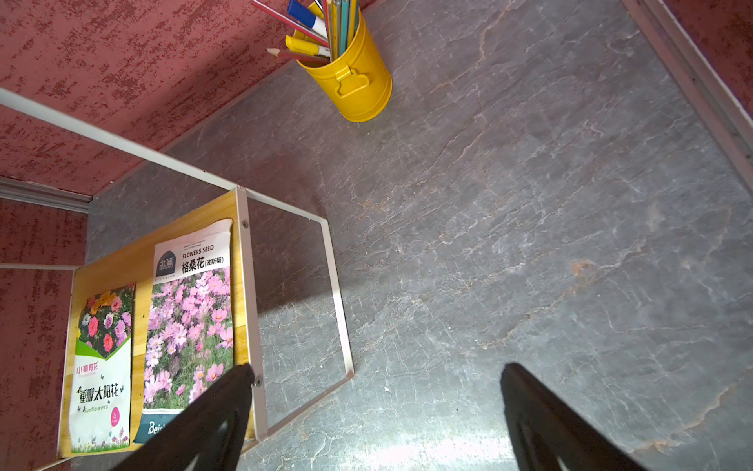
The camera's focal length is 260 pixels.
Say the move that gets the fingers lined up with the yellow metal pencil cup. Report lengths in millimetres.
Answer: Left 25 mm, up 98 mm.
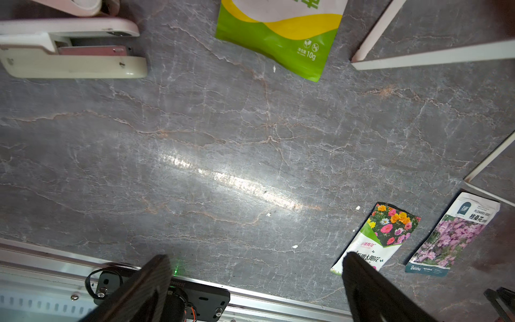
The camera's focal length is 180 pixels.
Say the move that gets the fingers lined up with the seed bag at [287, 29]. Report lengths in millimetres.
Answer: Right 31 mm, up 115 mm.
